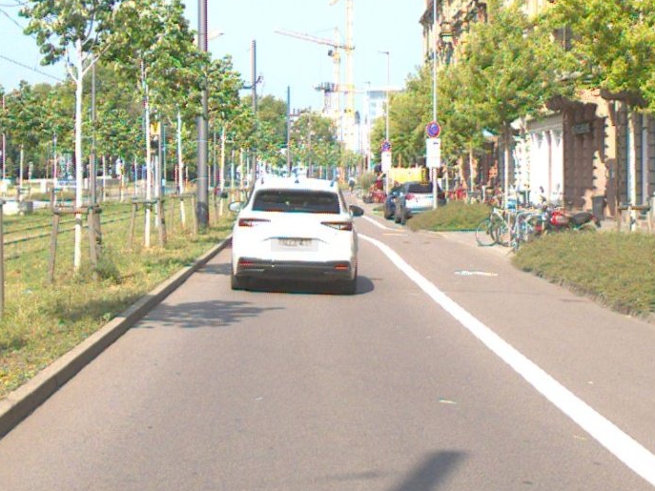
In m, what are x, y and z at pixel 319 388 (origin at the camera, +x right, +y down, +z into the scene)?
(-0.06, 1.03, 11.71)

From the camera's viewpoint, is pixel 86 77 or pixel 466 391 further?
pixel 86 77

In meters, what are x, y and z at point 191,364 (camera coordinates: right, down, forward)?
(-1.14, 0.94, 12.89)

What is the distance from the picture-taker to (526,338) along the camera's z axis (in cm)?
1597

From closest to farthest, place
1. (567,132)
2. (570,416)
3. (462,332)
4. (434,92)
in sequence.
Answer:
1. (570,416)
2. (462,332)
3. (567,132)
4. (434,92)

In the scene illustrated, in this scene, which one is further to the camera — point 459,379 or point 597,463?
point 459,379

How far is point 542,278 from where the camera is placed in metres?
26.6

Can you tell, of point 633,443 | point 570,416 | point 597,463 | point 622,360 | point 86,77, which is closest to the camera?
point 597,463

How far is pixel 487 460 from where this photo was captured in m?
8.72

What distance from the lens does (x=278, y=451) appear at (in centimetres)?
879

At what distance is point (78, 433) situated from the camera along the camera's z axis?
933 cm

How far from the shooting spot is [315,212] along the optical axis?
21.1m

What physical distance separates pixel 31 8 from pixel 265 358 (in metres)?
9.90

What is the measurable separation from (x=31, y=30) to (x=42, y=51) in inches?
17.6

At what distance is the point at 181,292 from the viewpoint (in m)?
20.8

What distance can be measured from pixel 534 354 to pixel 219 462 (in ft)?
21.7

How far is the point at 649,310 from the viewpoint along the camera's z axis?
19391mm

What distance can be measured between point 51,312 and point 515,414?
24.1 feet

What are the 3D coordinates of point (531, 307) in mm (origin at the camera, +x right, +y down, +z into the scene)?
(2658, 770, 20059)

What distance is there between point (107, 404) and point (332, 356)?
3677mm

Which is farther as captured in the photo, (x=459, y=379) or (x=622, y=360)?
(x=622, y=360)

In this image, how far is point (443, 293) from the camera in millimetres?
22407

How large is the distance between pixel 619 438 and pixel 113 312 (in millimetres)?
7650
